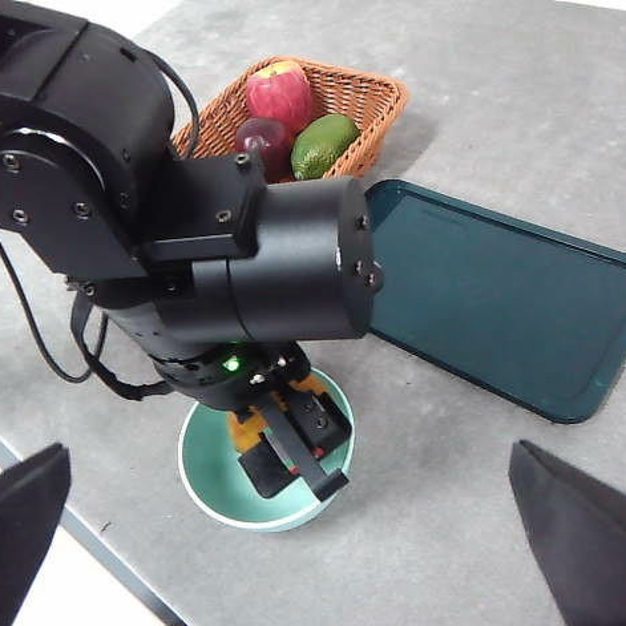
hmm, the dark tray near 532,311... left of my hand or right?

The answer is right.

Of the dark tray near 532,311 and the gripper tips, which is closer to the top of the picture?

The dark tray near 532,311 is closer to the top edge than the gripper tips.

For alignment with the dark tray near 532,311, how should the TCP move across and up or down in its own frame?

It's 190 millimetres to the right and 94 millimetres down.

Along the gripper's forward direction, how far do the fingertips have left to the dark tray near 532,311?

The dark tray near 532,311: 336 millimetres.

